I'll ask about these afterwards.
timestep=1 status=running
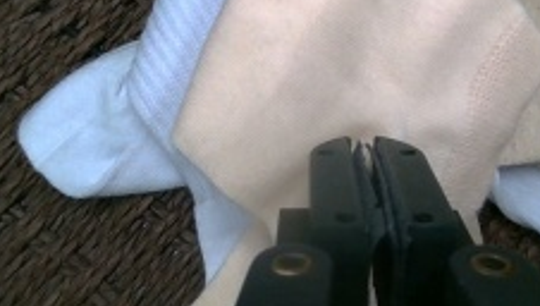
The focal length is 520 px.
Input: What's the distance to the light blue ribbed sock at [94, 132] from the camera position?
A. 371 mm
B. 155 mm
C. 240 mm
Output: B
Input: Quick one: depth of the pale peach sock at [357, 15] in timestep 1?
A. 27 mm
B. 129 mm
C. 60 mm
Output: B
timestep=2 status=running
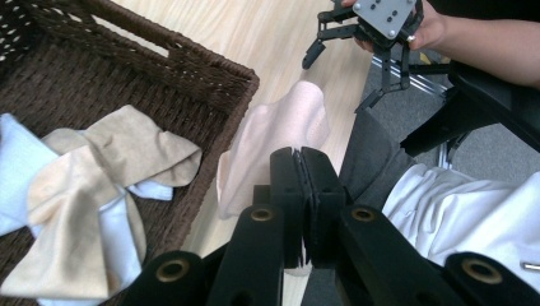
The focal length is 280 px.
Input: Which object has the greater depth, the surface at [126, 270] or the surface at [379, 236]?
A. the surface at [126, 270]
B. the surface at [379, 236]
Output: A
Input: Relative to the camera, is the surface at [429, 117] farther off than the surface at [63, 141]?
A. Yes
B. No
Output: A
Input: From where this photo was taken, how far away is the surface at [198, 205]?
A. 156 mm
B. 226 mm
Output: B
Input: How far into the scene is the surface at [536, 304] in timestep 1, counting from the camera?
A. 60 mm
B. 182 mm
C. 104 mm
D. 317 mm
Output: A
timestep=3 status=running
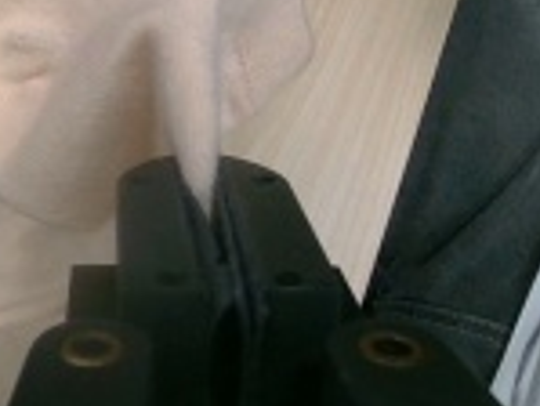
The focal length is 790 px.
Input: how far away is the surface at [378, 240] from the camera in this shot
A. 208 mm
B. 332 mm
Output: B
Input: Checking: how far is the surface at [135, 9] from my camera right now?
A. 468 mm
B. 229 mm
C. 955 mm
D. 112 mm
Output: D
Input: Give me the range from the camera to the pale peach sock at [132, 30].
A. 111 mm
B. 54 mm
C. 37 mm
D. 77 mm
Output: A
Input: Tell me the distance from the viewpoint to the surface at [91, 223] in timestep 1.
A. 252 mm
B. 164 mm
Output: B
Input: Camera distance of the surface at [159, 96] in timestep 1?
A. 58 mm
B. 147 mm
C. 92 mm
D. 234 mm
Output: B
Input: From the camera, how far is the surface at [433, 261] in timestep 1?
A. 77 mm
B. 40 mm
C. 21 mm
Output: A
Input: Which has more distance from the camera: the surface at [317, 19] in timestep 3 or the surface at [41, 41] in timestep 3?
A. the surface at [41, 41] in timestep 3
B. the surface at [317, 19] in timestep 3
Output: B
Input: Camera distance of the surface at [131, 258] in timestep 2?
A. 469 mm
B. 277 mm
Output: B
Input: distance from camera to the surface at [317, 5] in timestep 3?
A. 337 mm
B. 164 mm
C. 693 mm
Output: A
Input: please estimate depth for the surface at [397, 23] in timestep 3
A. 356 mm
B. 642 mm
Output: A
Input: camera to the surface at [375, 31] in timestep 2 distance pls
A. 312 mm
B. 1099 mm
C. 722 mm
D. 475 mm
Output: A
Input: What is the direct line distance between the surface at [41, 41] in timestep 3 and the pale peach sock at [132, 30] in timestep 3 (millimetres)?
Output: 21 mm
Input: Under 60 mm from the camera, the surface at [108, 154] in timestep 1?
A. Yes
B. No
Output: B
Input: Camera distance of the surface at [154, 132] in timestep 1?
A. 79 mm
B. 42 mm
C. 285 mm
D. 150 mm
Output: D
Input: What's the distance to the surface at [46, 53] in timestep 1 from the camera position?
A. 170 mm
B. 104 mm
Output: A
